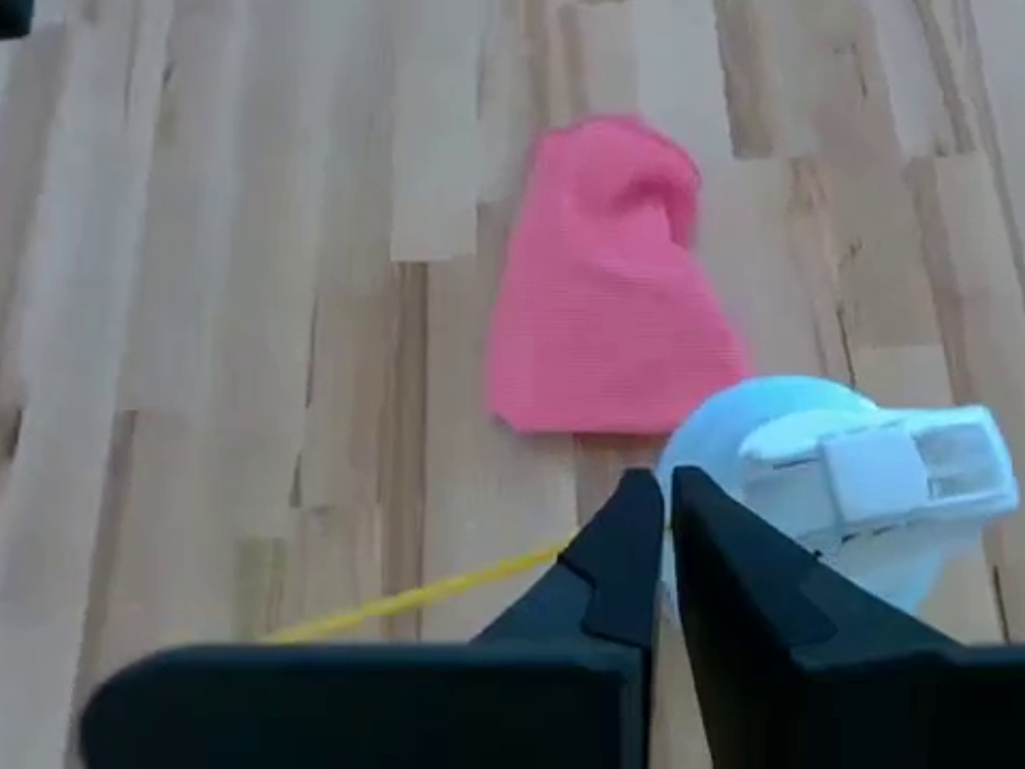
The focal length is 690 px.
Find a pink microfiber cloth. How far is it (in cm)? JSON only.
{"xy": [603, 300], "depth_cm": 29.9}
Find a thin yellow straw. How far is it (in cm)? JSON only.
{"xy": [411, 599], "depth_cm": 29.6}
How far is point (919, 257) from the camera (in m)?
0.334
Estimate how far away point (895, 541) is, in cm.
12.3
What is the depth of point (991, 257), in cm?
33.3
